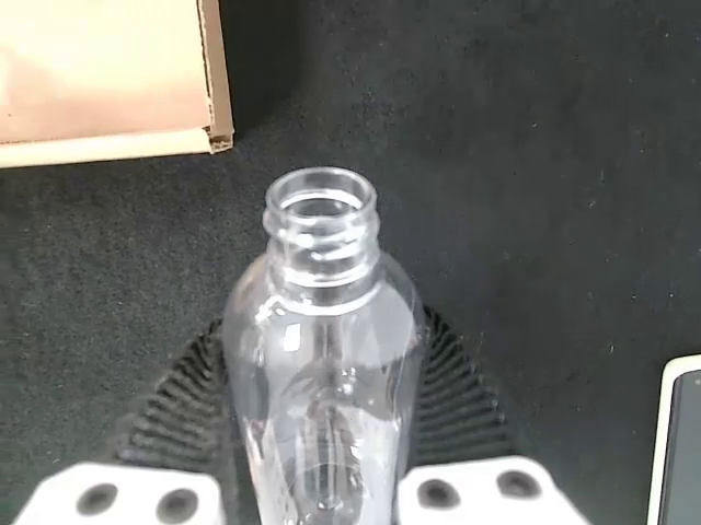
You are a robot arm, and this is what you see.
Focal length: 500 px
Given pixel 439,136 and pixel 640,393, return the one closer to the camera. Pixel 439,136 is nearer the lens.
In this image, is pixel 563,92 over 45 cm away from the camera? No
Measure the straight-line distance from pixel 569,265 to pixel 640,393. 8.0 cm
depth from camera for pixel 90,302 I'd say 21.6 cm.
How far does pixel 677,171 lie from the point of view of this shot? Its depth is about 21.7 cm.
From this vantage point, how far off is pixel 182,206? Maybe 20.7 cm.
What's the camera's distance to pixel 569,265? Depth: 22.5 cm.
